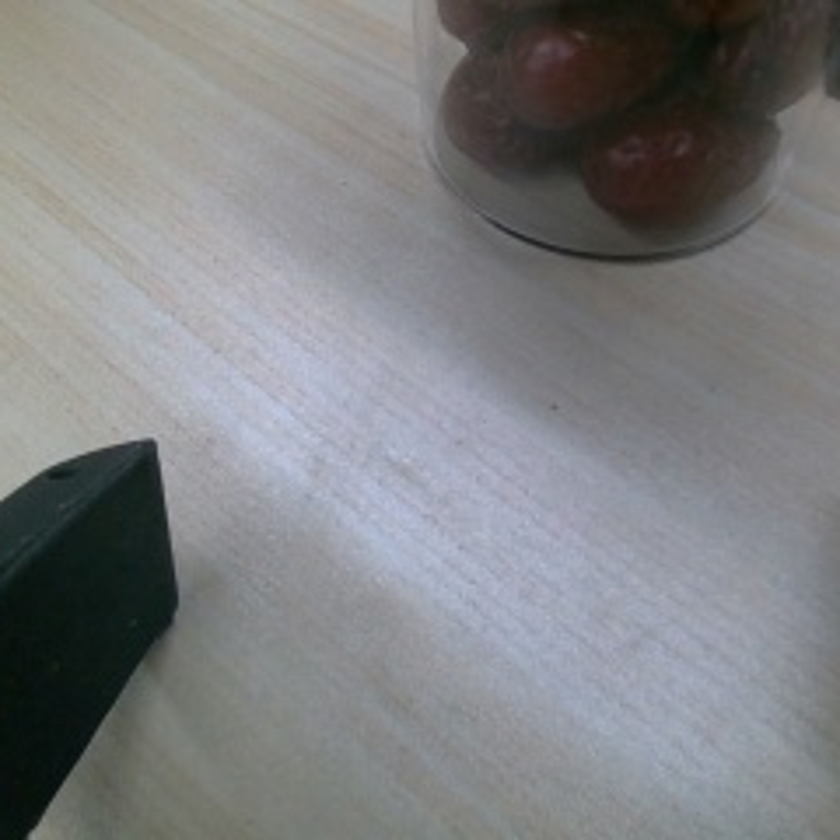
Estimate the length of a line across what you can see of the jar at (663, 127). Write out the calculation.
Real size ≈ 5.6 cm
Opposite edges: (428, 127), (803, 127)
Size in pixels = 803 − 428 = 375 px
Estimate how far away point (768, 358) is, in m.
0.11
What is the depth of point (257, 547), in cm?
10.0
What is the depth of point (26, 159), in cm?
13.2
